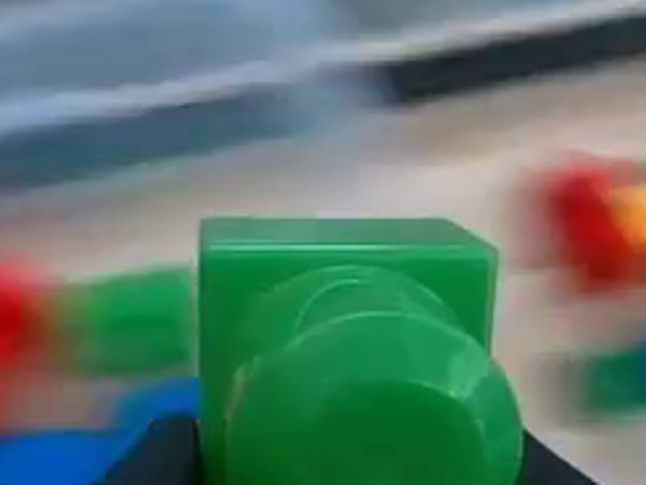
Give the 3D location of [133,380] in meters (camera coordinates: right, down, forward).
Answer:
(-0.083, 0.060, 0.361)

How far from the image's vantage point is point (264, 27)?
0.449m

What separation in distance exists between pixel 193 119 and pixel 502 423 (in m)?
0.366

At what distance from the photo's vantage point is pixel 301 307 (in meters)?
0.086

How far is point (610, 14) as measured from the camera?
470mm

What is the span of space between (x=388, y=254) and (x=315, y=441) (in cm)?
2.8

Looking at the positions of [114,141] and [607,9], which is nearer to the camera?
[114,141]

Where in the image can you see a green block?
[352,441]

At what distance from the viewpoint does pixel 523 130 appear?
445mm

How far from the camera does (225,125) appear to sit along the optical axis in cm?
42.7

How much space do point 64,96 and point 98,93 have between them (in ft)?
0.056

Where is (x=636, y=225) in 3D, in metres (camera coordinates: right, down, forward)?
(0.139, -0.007, 0.398)

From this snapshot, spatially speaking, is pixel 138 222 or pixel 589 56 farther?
pixel 589 56

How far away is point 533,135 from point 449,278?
36.9 cm

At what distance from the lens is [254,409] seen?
0.075 m

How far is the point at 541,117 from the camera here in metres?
0.450

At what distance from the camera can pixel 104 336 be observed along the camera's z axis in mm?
360
